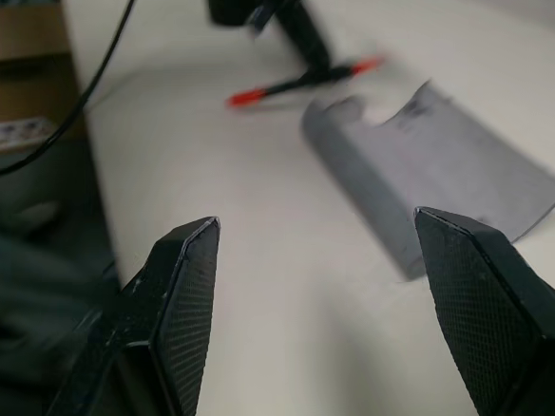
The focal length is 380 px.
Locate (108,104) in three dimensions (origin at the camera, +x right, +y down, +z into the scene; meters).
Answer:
(-0.155, -0.095, 0.343)

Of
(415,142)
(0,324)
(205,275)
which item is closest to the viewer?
(205,275)

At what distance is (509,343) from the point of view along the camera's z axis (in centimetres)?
6.1

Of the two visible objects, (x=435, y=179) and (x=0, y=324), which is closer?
(x=435, y=179)

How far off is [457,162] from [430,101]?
64 mm

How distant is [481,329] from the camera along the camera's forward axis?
0.07m

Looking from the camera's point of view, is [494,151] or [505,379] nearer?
[505,379]

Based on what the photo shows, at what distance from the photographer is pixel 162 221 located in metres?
0.25

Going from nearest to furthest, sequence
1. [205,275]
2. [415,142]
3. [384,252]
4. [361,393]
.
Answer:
[205,275] → [361,393] → [384,252] → [415,142]

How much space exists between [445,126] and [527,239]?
10.4 centimetres

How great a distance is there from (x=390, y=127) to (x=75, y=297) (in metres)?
0.41

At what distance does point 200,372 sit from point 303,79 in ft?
1.02

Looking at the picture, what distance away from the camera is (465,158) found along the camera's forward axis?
0.27m

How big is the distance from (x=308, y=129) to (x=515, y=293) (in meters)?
0.25

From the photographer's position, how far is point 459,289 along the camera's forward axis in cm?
7.7

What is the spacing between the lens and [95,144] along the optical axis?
1.002 ft

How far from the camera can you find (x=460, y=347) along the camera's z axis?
7.8cm

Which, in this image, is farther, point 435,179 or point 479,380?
point 435,179

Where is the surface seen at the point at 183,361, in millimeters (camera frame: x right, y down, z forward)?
(-17, 28, 67)

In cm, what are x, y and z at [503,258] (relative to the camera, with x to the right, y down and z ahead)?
(4.1, 0.9, 6.7)

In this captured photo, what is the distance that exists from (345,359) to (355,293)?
0.04 m

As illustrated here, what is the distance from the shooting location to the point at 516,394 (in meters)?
0.06

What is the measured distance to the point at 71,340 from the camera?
0.46m
